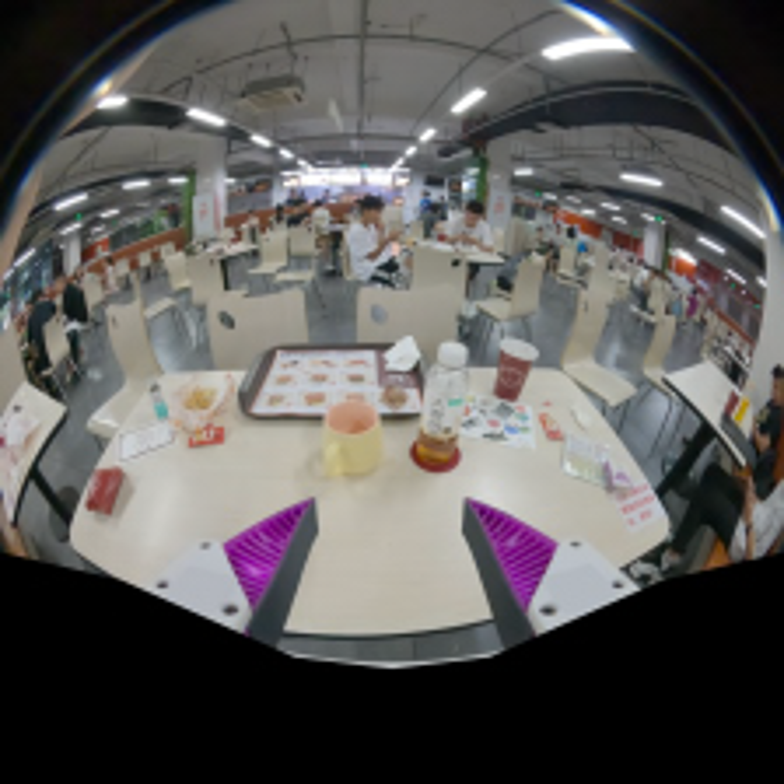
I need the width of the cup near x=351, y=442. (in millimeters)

About 85 mm

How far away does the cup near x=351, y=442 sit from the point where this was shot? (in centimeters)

About 44.2 cm

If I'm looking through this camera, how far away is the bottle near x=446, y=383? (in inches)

About 16.5 in

